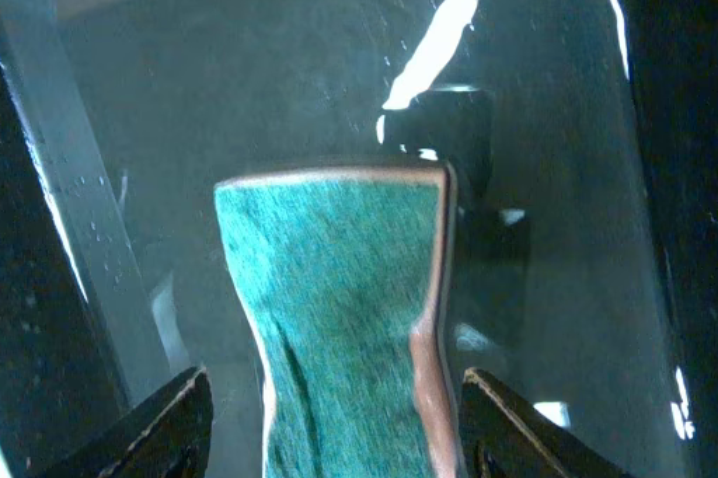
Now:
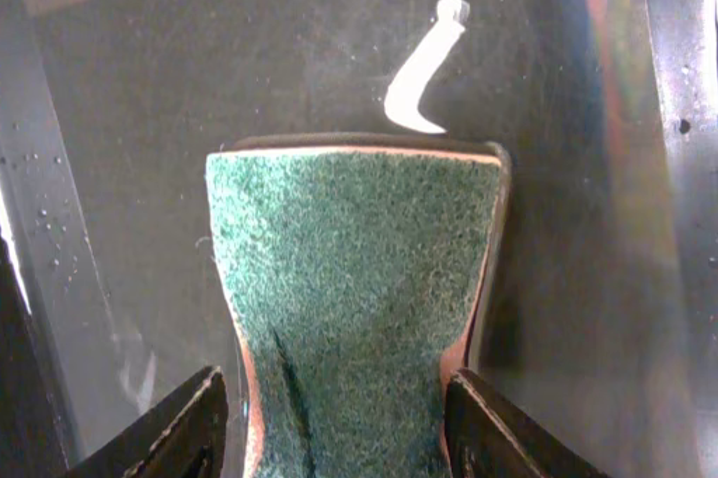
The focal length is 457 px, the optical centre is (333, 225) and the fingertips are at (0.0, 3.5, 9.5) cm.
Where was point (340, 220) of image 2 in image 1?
[317, 235]
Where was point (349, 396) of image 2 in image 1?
[333, 367]
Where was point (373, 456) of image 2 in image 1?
[355, 412]
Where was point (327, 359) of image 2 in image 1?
[315, 341]
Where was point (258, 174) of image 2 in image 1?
[255, 203]
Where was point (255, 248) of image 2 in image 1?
[257, 259]
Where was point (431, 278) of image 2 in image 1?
[390, 276]
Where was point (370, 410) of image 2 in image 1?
[350, 377]
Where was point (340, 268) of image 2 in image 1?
[320, 272]
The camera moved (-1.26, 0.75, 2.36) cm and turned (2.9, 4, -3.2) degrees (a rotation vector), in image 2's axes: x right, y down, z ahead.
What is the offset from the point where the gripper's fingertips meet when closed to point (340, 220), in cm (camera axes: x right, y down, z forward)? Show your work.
In image 1: (317, 235)
Lens distortion: small
Corrected for the turn = (317, 235) rotated by (-2.9, -4, 3.2) degrees = (284, 256)
Disparity in x = 284 - 340 = -56 px
Pixels from centre = 284 - 333 = -49 px
Depth = (focal length * move right - pixels from centre * move ahead) / disparity = (457 * (-1.26) - (-49) * 2.36) / (-56) = (-575.82 - (-115.64)) / (-56) = -460.18 / (-56) = 8.2 cm
Right of the camera = (x - centre x) * depth / focal length = (340 - 333) * 8.2 / 457 = 0.1 cm
Down from the camera = (y - centre y) * depth / focal length = (220 - 225) * 8.2 / 457 = -0.1 cm
From the fingertips = (right, down, depth) - fingertips = (0.1, -0.1, 8.2) - (0.0, 3.5, 9.5) = (0.1, -3.6, -1.3) cm
Would closing now pinch that exact spot? no
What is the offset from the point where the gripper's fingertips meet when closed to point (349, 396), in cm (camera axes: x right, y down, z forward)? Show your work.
In image 1: (333, 367)
Lens distortion: small
Corrected for the turn = (333, 367) rotated by (-2.9, -4, 3.2) degrees = (292, 392)
Disparity in x = 292 - 349 = -57 px
Pixels from centre = 292 - 333 = -41 px
Depth = (focal length * move right - pixels from centre * move ahead) / disparity = (457 * (-1.26) - (-41) * 2.36) / (-57) = (-575.82 - (-96.76)) / (-57) = -479.06 / (-57) = 8.4 cm
Right of the camera = (x - centre x) * depth / focal length = (349 - 333) * 8.4 / 457 = 0.3 cm
Down from the camera = (y - centre y) * depth / focal length = (396 - 225) * 8.4 / 457 = 3.1 cm
From the fingertips = (right, down, depth) - fingertips = (0.3, 3.1, 8.4) - (0.0, 3.5, 9.5) = (0.3, -0.4, -1.1) cm
Would closing now pinch that exact spot? yes
